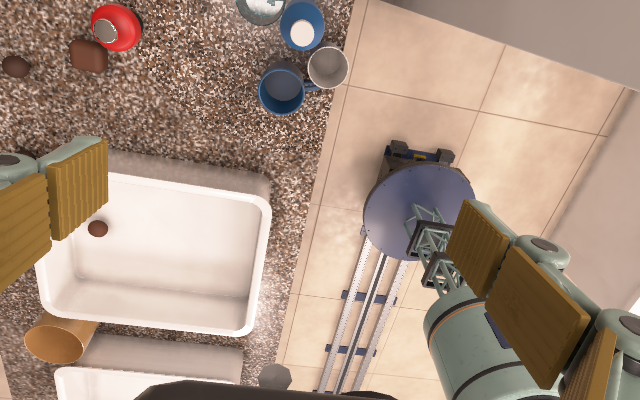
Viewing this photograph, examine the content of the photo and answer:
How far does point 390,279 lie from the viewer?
2259 mm

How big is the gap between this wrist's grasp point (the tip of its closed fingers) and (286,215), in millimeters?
807

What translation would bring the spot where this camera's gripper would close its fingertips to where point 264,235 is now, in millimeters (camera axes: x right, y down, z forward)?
(-106, 78, 674)

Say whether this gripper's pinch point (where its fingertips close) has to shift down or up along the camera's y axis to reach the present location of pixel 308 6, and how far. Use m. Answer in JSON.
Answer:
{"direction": "up", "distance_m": 0.297}

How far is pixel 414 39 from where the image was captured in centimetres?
163.7

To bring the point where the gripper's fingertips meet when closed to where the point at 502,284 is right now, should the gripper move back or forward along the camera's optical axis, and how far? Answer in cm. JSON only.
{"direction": "back", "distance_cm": 3.9}

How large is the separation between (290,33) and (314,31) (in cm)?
5.4

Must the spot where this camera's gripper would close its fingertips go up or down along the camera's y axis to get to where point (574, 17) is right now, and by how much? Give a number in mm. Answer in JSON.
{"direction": "up", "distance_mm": 144}

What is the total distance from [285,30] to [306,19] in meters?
0.043

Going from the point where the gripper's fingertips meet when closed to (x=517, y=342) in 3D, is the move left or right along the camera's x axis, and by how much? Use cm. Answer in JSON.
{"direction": "right", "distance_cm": 8.9}

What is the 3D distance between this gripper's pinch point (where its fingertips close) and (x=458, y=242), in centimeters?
8.9

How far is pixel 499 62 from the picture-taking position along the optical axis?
169.5 centimetres

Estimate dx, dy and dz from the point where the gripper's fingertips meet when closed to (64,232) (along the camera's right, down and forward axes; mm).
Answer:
(-88, 14, -43)

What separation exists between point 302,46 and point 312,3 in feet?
0.441

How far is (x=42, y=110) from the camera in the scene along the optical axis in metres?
0.856

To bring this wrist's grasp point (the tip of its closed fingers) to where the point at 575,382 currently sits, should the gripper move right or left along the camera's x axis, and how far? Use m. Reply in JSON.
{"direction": "right", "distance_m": 0.088}

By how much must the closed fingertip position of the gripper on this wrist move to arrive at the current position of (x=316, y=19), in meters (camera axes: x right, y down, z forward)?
(0.010, -0.275, 0.409)

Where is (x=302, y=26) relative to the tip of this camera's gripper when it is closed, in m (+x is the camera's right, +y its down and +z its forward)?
(-0.009, -0.243, 0.359)

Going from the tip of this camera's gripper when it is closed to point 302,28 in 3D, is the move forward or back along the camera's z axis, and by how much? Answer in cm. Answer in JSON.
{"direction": "forward", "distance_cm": 36.0}

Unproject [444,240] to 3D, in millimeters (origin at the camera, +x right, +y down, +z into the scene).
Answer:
(471, 153, 1521)
